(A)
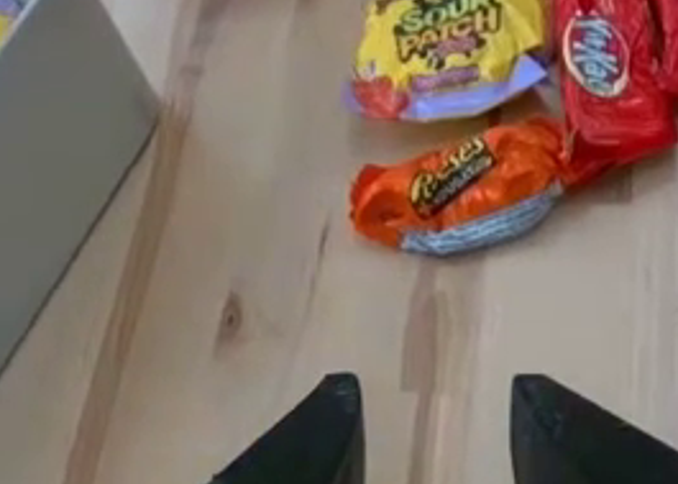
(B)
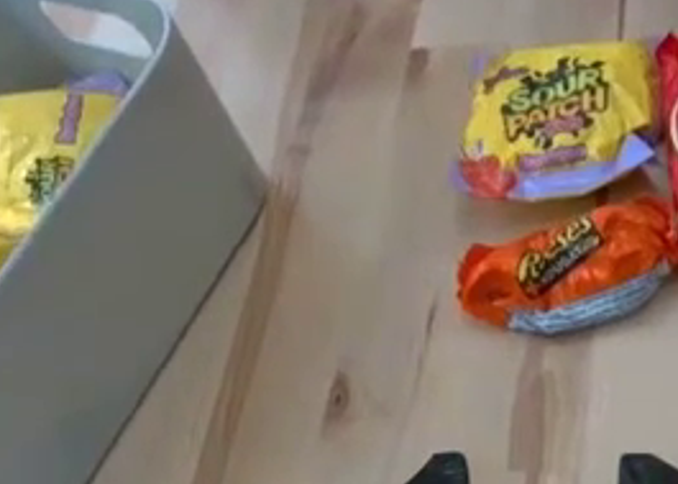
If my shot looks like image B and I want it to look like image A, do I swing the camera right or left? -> right
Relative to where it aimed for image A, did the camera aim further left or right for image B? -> left
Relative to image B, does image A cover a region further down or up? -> down
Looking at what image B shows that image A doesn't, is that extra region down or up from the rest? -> up
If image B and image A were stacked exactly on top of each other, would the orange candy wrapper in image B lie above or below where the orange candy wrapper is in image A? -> below
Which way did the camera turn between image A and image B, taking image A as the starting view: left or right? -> left
